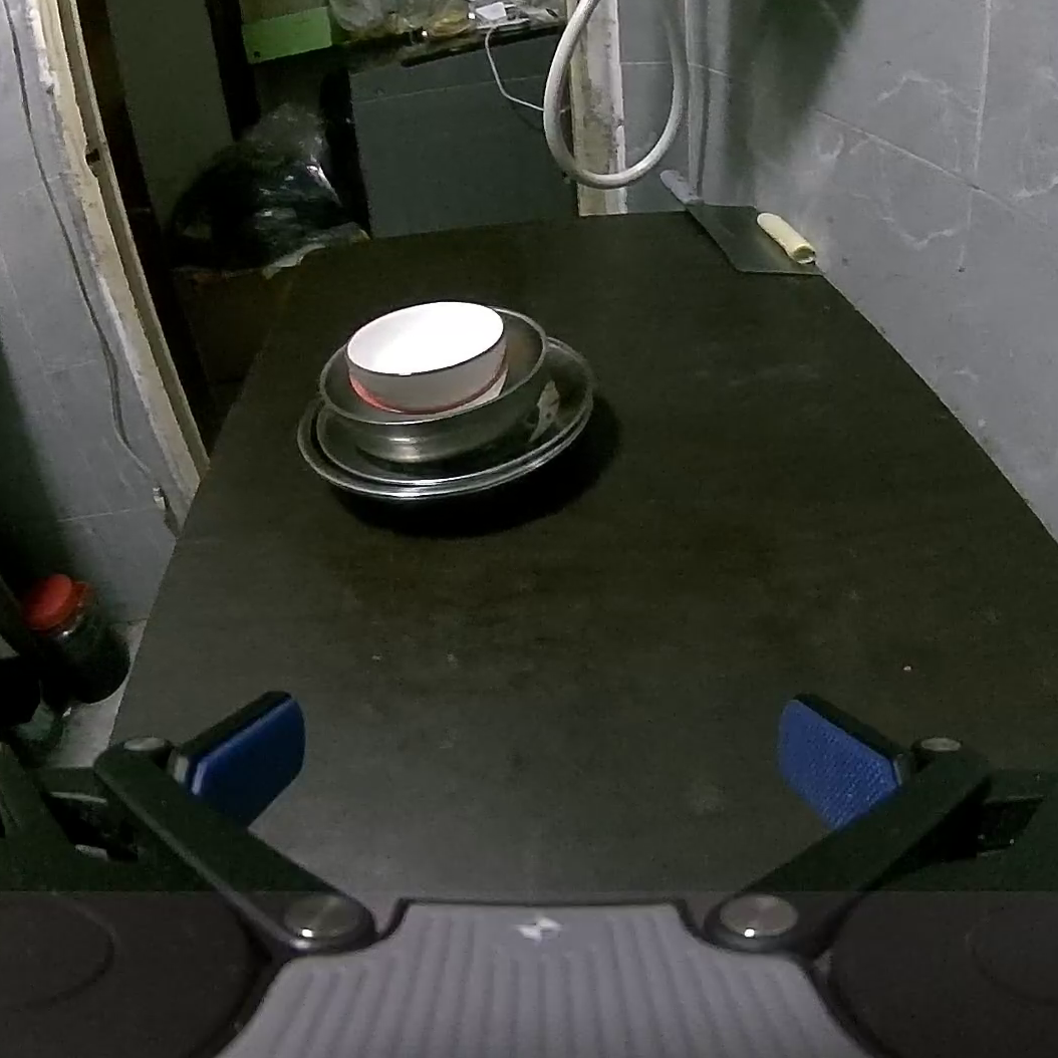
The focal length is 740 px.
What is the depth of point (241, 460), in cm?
44.3
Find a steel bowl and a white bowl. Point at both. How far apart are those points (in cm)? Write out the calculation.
Steel bowl: pixel (394, 437), depth: about 36.5 cm
White bowl: pixel (429, 355), depth: about 36.8 cm
Offset across the image: about 4.5 cm
Depth offset = 36.8 - 36.5 = 0.3 cm
Total distance = sqrt(offset across the image^2 + depth offset^2) = sqrt(4.5^2 + 0.3^2) = 4.5 cm
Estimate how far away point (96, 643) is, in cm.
120.1
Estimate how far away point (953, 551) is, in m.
0.335
